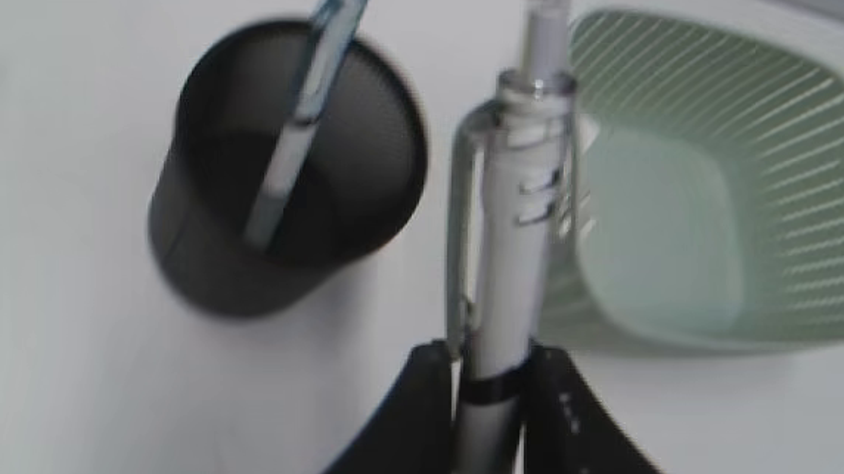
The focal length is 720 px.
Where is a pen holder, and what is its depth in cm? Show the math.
Location: (204, 254)
Opposite edges: (172, 142), (413, 209)
Apparent size = sqrt((413 - 172)^2 + (209 - 142)^2) = 250 px
Actual size: about 7.7 cm
Distance = focal length * actual size / apparent size = 720 * 7.7 / 250 = 22.2 cm
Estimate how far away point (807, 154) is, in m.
0.420
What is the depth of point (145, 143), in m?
0.303
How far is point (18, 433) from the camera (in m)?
0.256
